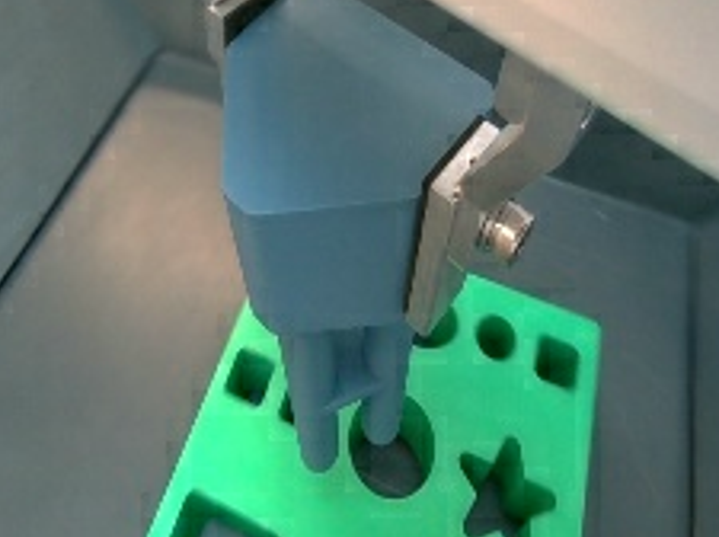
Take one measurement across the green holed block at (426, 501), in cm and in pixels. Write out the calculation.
True span ≈ 23.7 cm
Endpoints: (175, 477), (582, 516)
Span in the image = √((582 − 175)² + (516 − 477)²) = 409 px
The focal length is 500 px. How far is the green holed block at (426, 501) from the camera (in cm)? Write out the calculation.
Distance = focal length × true span / span in the image = 500 × 23.7 / 409 = 29.0 cm
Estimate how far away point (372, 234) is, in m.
0.127
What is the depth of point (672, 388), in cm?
36.2
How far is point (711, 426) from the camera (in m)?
0.339
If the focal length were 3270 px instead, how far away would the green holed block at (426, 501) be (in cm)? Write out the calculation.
Distance = focal length × true span / span in the image = 3270 × 23.7 / 409 = 189.5 cm
